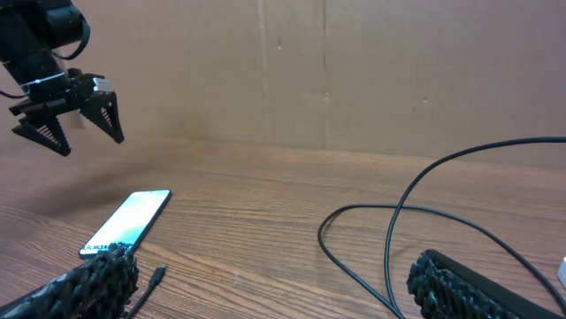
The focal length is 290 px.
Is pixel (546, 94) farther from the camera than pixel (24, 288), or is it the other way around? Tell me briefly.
Pixel (546, 94), by depth.

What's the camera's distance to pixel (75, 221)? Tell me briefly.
Estimated at 18.2 inches.

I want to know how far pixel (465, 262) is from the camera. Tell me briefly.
Close to 12.7 inches.

